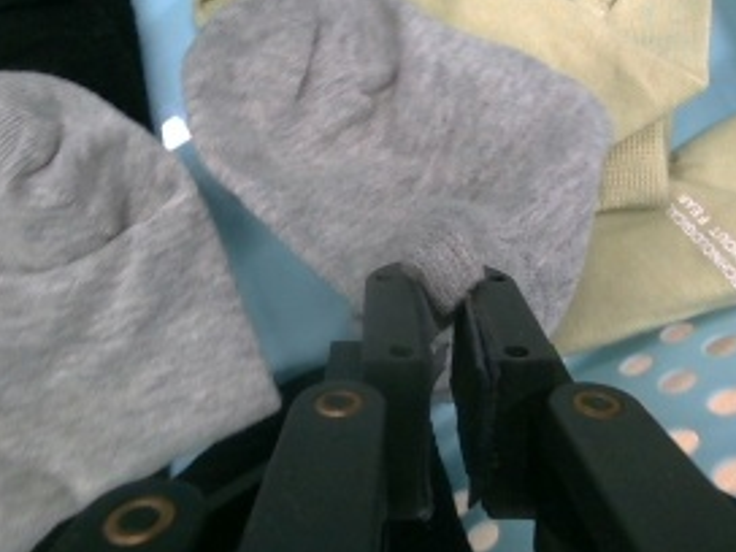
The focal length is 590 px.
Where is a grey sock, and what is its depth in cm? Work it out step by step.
Location: (317, 106)
Edge pixels: (188, 56), (582, 249)
Span in the image = sqrt((582 - 188)^2 + (249 - 56)^2) = 439 px
Physical span: about 9.2 cm
Distance = focal length * physical span / span in the image = 590 * 9.2 / 439 = 12.4 cm
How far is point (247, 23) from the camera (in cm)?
12.0
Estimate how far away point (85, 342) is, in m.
0.122
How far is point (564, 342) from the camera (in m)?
0.162
